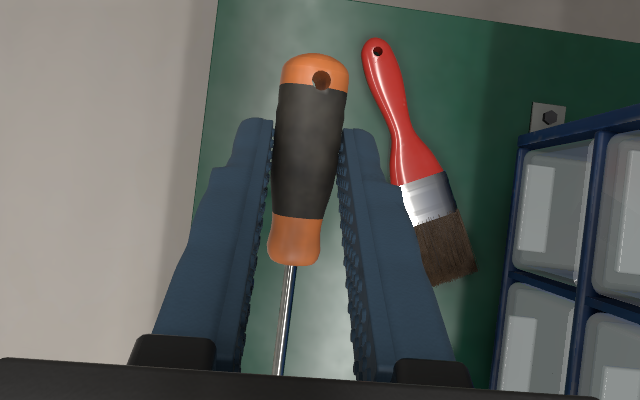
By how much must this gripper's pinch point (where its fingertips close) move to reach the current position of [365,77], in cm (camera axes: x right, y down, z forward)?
(3.3, -5.6, 12.6)

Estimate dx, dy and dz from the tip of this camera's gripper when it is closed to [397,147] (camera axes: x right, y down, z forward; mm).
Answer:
(52, -13, 123)

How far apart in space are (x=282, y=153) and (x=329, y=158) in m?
0.015

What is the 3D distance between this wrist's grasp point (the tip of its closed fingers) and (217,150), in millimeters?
138

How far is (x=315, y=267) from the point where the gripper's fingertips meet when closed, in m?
0.143

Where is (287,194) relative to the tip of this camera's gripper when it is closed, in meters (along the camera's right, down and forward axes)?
(-0.006, 0.017, -0.011)

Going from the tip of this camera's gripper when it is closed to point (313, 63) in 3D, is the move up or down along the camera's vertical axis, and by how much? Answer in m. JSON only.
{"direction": "up", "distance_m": 0.024}

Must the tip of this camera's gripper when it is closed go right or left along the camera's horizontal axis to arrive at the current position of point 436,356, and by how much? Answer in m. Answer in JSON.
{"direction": "right", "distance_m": 0.025}

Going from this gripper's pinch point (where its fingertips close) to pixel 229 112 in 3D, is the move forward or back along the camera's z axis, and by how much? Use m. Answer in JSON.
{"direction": "forward", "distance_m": 0.125}

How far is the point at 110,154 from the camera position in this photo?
3.369ft

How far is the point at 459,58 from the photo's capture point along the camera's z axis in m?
0.302

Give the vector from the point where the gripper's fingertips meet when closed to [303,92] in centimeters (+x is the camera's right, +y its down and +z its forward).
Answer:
(0.0, -1.5, -1.6)

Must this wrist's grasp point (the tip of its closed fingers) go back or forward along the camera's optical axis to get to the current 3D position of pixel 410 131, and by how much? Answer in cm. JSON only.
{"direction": "forward", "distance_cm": 12.3}

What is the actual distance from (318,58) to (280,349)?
0.328 ft

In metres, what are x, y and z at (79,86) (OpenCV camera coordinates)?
(-0.515, -0.243, 1.022)

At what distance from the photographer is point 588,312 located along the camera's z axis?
222 mm

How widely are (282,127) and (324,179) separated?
22mm

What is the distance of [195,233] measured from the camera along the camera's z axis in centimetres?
10.3

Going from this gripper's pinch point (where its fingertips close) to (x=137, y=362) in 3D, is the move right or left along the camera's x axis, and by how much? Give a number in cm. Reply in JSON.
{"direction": "left", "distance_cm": 2.2}

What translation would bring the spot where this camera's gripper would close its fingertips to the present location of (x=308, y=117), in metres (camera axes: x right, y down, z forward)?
(0.001, -0.007, -0.015)
